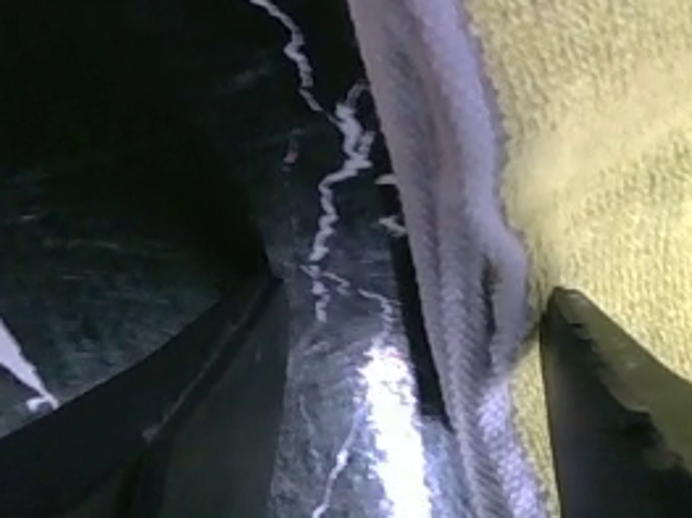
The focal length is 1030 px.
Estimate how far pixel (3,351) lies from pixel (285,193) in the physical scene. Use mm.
45 mm.
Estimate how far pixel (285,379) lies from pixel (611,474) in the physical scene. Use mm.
73 mm.
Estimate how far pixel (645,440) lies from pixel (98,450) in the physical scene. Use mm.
46 mm.
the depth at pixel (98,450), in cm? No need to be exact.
9 cm.
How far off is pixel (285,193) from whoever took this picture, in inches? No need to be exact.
6 in.
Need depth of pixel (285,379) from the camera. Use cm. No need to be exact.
16 cm.
